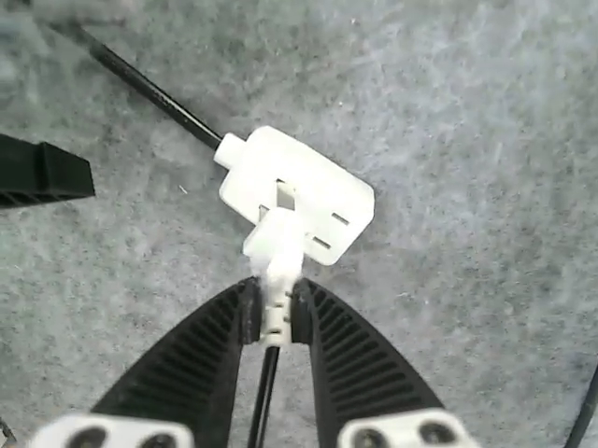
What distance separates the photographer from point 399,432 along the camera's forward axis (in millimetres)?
73

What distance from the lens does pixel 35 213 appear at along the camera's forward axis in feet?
0.568

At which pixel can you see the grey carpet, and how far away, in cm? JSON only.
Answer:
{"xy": [467, 112], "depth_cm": 14.4}

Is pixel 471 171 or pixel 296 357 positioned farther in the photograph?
pixel 296 357

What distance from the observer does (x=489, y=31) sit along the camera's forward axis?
13.3cm

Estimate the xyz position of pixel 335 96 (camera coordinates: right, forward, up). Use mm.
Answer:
(9, 144, 44)

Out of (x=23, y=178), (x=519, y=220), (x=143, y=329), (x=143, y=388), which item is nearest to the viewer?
(x=143, y=388)

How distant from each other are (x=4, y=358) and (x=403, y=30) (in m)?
0.240

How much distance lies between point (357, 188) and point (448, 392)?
0.124 metres

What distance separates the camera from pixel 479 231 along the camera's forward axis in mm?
165

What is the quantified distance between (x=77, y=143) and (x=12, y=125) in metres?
0.024

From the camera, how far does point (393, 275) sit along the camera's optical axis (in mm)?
177

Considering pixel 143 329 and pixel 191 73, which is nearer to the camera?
pixel 191 73

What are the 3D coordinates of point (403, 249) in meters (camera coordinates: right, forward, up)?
(0.038, 0.171, -0.010)

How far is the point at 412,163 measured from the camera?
6.06 inches

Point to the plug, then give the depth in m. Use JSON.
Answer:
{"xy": [277, 238], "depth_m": 0.132}

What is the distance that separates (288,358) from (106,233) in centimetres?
9.9

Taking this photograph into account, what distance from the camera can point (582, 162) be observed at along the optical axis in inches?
5.93

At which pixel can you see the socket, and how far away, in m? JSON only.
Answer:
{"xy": [308, 187], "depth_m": 0.143}

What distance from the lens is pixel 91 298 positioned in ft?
0.632
